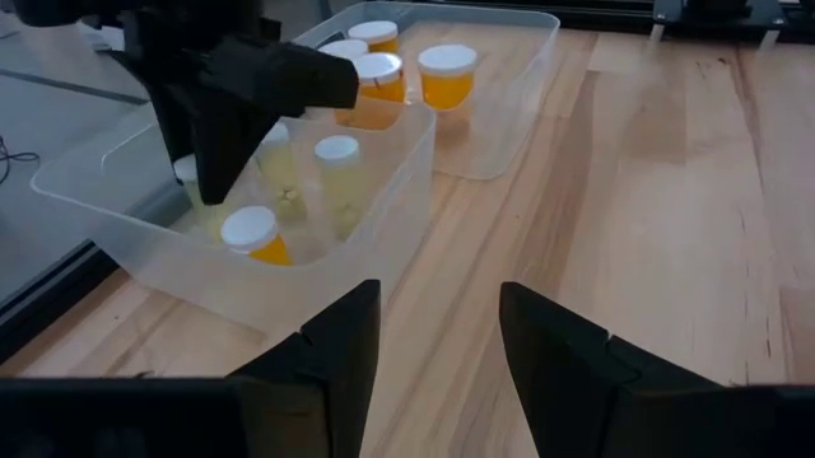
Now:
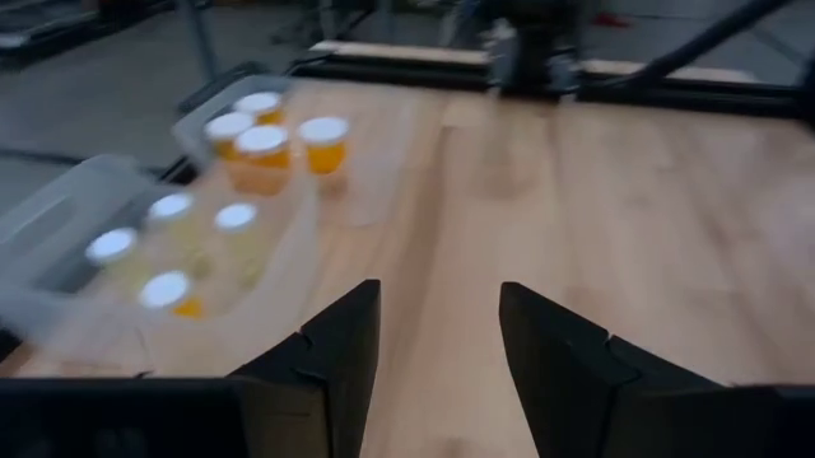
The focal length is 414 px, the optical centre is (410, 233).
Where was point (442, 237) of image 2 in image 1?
[585, 201]
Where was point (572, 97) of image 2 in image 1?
[776, 35]
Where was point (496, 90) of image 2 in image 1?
[658, 31]
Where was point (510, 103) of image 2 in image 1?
[678, 46]
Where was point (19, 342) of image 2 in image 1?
[116, 266]
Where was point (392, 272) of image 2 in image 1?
[519, 238]
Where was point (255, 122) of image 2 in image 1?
[366, 50]
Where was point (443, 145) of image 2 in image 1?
[588, 92]
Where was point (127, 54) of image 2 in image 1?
hidden
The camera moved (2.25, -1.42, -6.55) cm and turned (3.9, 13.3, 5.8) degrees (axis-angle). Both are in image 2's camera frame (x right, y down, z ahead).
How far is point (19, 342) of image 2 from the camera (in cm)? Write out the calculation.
Match in image 1: (116, 266)
Lens distortion: small
With the camera's turn undone = (116, 266) rotated by (-3.9, -13.3, -5.8) degrees = (-58, 349)
Disparity in x = -58 − 19 = -77 px
Pixels from centre = -58 − 410 = -468 px
Depth = (focal length × move right − pixels from centre × move ahead) / disparity = (414 × 2.25 − (-468) × (-6.55)) / (-77) = (931.5 − 3065.4) / (-77) = -2133.9 / (-77) = 27.7 cm
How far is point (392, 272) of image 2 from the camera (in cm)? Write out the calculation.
Match in image 1: (519, 238)
Lens distortion: small
With the camera's turn undone = (519, 238) rotated by (-3.9, -13.3, -5.8) degrees = (422, 260)
Disparity in x = 422 − 392 = 30 px
Pixels from centre = 422 − 410 = 12 px
Depth = (focal length × move right − pixels from centre × move ahead) / disparity = (414 × 2.25 − 12 × (-6.55)) / 30 = (931.5 − (-78.6)) / 30 = 1010.1 / 30 = 33.7 cm
